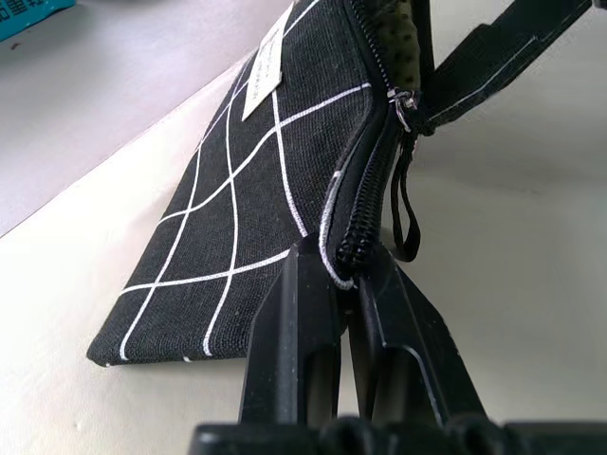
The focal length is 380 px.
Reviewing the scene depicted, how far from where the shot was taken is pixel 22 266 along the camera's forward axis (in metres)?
0.167

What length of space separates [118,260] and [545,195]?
0.210 meters

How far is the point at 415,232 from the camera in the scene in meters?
0.174

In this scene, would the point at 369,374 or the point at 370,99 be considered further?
the point at 370,99

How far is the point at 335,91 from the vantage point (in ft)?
0.385

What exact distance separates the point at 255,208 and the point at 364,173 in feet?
0.181

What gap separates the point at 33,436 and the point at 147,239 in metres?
0.083

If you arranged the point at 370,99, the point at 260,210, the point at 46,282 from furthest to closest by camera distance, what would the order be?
the point at 46,282
the point at 260,210
the point at 370,99

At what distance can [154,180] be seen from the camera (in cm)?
20.1

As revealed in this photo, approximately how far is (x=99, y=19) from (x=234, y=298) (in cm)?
34.9

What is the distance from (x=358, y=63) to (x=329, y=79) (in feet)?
0.036

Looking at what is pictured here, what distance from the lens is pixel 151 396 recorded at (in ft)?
0.428

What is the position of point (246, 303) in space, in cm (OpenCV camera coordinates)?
(-1.8, 2.4, 11.8)

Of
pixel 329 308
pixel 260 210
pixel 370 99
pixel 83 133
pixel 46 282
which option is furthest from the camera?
pixel 83 133

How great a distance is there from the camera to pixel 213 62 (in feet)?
0.935

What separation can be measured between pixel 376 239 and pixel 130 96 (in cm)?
24.3

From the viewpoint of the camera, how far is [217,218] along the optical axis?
0.507 ft

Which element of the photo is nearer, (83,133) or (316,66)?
(316,66)

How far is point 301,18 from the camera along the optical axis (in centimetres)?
14.2

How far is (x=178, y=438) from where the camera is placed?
12.3 centimetres

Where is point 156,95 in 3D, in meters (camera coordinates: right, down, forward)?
(-0.101, -0.091, 0.258)

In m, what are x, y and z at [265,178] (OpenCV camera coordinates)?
(-0.014, -0.017, 0.134)

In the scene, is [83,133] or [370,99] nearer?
[370,99]
